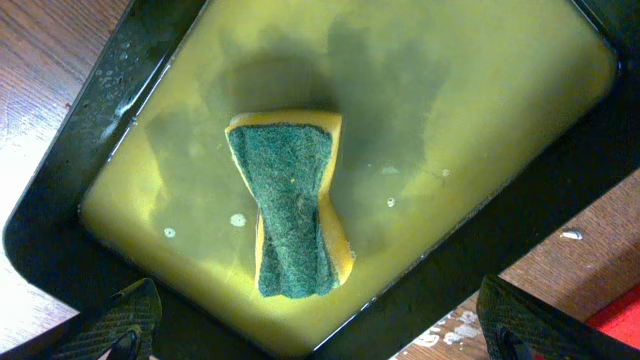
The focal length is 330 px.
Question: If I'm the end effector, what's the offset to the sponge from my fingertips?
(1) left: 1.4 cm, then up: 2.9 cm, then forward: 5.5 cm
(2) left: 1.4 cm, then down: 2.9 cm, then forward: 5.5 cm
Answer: 1

